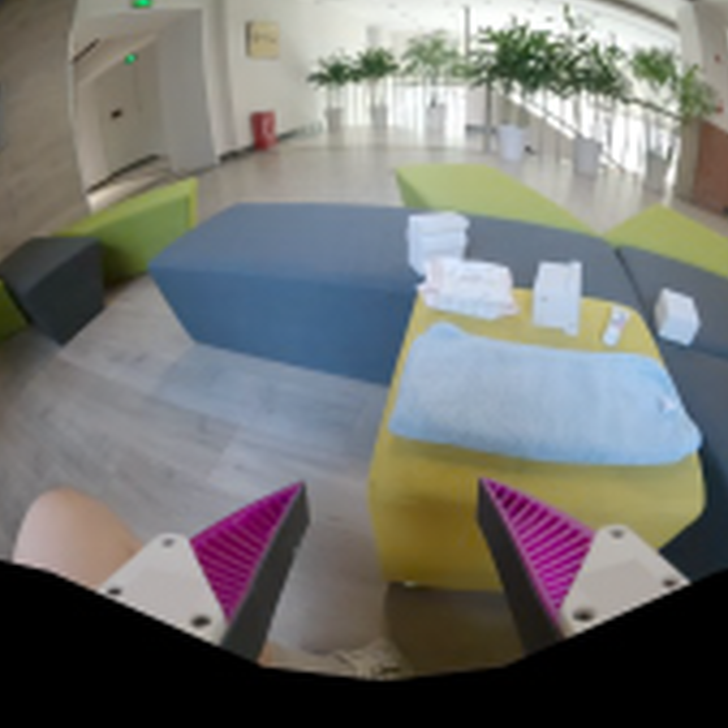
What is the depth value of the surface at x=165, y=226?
The camera is 65 inches from the surface at x=165, y=226.
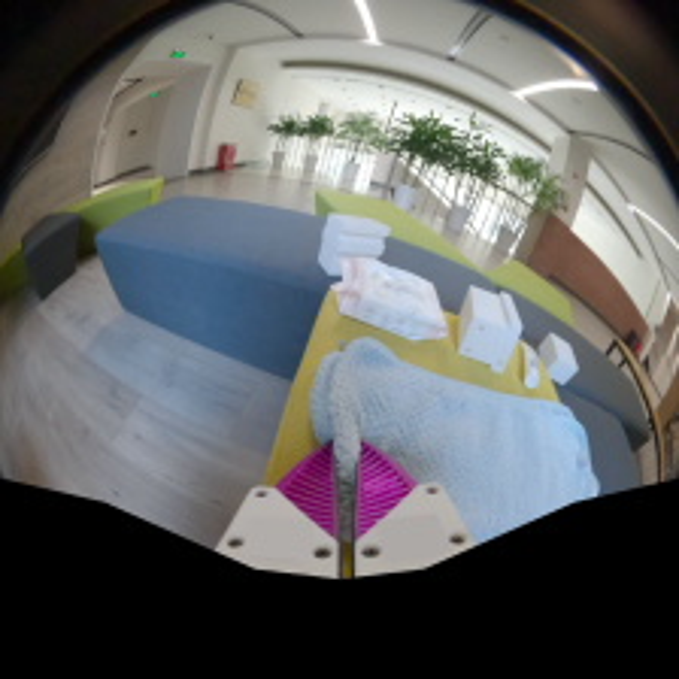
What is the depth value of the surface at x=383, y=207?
The camera is 49 inches from the surface at x=383, y=207.
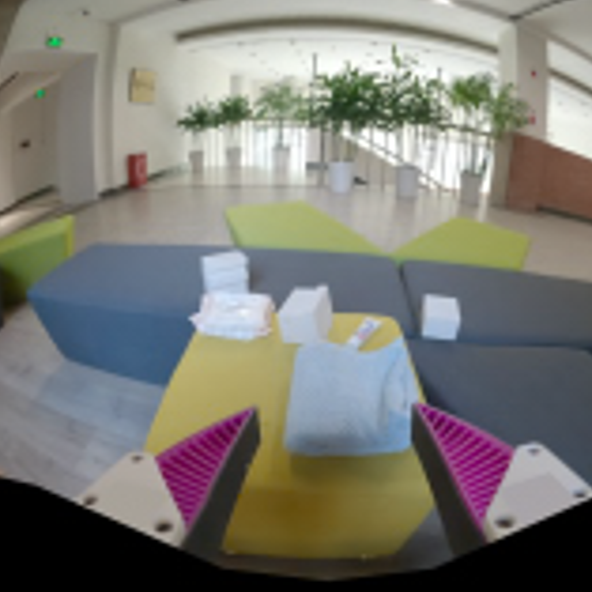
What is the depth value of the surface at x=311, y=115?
The camera is 159 inches from the surface at x=311, y=115.
